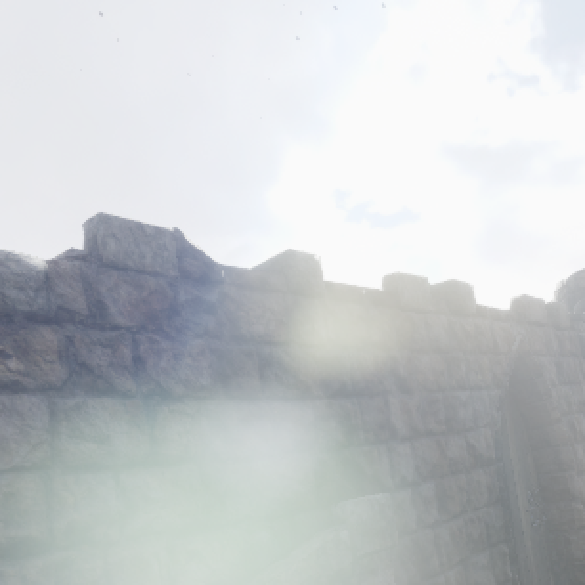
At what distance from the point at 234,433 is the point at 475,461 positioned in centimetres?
327

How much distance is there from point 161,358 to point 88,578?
1.36m

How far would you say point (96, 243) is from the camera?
12.8 feet

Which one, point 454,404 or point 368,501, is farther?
point 454,404

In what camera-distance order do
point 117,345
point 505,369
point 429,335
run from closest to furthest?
point 117,345 → point 429,335 → point 505,369

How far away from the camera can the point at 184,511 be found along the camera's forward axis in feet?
11.8

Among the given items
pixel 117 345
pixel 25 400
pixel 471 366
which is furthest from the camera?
pixel 471 366

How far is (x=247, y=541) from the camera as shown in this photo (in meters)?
3.84

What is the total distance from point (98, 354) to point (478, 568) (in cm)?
442

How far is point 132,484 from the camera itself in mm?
3422

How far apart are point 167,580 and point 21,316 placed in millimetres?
1694

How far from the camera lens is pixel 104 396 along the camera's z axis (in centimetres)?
349

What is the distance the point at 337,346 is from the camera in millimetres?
5030

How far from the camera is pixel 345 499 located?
4528 millimetres

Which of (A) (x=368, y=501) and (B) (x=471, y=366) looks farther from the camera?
(B) (x=471, y=366)

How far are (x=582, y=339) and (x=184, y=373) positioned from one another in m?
7.49

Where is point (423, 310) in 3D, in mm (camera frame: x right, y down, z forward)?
(1305, 214, 6084)

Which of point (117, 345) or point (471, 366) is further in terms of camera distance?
point (471, 366)

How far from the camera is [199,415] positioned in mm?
3914

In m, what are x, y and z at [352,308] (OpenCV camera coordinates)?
(0.53, 0.17, 5.34)

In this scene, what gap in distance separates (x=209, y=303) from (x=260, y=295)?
48 centimetres

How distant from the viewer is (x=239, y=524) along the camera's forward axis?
12.6 ft

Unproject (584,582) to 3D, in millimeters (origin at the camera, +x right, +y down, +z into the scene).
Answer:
(3799, 3773, 7411)
